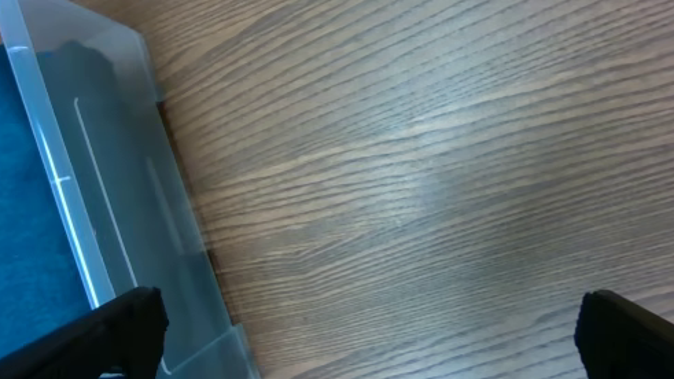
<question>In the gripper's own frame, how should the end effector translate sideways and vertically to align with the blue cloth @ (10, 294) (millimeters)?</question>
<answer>In the end effector's frame, pointing the fingers straight at the blue cloth @ (10, 294) calls for a shift of 221 millimeters left and 121 millimeters down.</answer>
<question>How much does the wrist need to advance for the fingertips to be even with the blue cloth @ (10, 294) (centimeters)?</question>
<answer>Roughly 13.4 centimeters ahead of the tips.</answer>
